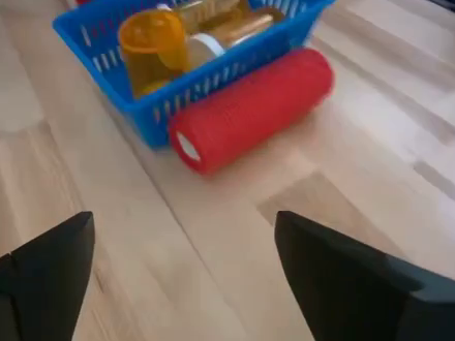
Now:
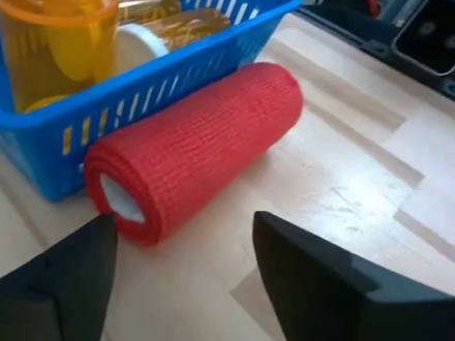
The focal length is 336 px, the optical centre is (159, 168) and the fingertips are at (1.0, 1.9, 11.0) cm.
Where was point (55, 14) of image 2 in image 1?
[151, 46]
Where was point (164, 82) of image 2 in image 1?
[217, 74]
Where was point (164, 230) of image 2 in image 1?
[213, 166]
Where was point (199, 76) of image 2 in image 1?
[248, 64]
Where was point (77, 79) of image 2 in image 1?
[171, 68]
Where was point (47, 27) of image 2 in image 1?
[146, 53]
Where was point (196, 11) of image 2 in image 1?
[260, 9]
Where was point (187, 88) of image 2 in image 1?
[239, 73]
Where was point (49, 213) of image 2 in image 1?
[151, 155]
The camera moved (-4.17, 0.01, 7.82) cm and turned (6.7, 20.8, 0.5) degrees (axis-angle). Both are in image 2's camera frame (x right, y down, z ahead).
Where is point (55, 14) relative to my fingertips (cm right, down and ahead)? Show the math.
In image 1: (151, 46)
Lens distortion: small
Corrected for the turn = (151, 46) rotated by (-6.7, -20.8, -0.5) degrees = (24, 82)
Parallax in y = 82 - 14 = 68 px
Pixels from centre = 82 - 168 = -86 px
Depth = (focal length × move down - pixels from centre × move ahead) / parallax = (336 × 0.01 - (-86) × 7.82) / 68 = (3.36 - (-672.52)) / 68 = 675.88 / 68 = 9.9 cm
Right of the camera = (x - centre x) × depth / focal length = (55 - 159) × 9.9 / 336 = -3.1 cm
Down from the camera = (y - centre y) × depth / focal length = (14 - 168) × 9.9 / 336 = -4.5 cm
From the fingertips = (right, down, depth) - fingertips = (-3.1, -4.5, 9.9) - (1.0, 1.9, 11.0) = (-4.1, -6.4, -1.1) cm
Between the fingers? no
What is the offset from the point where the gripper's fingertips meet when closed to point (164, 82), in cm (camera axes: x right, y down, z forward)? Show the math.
In image 1: (217, 74)
Lens distortion: small
Corrected for the turn = (217, 74) rotated by (-6.7, -20.8, -0.5) degrees = (93, 115)
Parallax in x = 93 - 164 = -71 px
Pixels from centre = 93 - 159 = -66 px
Depth = (focal length × move right - pixels from centre × move ahead) / parallax = (336 × (-4.17) - (-66) × 7.82) / (-71) = (-1401.12 - (-516.12)) / (-71) = -885 / (-71) = 12.5 cm
Right of the camera = (x - centre x) × depth / focal length = (164 - 159) × 12.5 / 336 = 0.2 cm
Down from the camera = (y - centre y) × depth / focal length = (82 - 168) × 12.5 / 336 = -3.2 cm
From the fingertips = (right, down, depth) - fingertips = (0.2, -3.2, 12.5) - (1.0, 1.9, 11.0) = (-0.8, -5.1, 1.5) cm
Between the fingers? no
